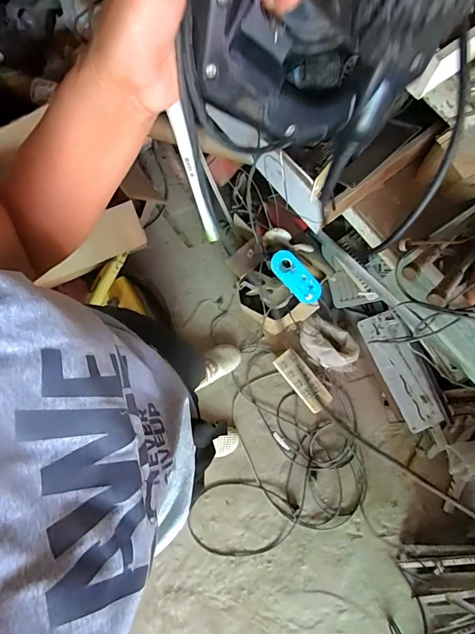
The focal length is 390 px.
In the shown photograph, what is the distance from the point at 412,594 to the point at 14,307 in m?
1.466

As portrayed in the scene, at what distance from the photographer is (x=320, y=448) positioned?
1316 mm

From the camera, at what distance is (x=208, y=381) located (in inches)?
51.97

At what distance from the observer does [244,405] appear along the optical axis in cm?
133.8

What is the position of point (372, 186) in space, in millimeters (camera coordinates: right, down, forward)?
(323, -311, 938)

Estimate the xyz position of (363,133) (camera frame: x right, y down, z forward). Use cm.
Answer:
(10.0, -14.7, 31.4)

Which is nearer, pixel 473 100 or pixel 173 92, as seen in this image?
pixel 173 92

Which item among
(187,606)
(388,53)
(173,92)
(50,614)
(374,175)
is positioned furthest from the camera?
(187,606)

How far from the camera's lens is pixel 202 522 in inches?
50.42

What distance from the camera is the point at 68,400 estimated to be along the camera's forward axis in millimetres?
224

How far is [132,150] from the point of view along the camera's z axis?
28.6cm

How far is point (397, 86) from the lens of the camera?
11.30 inches

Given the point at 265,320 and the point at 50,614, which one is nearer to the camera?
the point at 50,614

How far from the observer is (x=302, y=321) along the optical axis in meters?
1.326

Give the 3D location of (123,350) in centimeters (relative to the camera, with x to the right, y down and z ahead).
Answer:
(-10.6, 3.1, 35.6)

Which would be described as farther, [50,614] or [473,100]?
[473,100]

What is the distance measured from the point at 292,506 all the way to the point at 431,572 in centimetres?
44.2

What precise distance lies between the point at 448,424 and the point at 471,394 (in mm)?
124

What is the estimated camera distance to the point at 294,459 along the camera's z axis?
1.318m

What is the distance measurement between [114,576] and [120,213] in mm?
1042

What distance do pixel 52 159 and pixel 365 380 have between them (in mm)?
1271

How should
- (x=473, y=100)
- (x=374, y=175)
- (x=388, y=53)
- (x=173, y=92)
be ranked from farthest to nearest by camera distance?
(x=374, y=175) → (x=473, y=100) → (x=173, y=92) → (x=388, y=53)

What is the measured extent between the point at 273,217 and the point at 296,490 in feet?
2.936
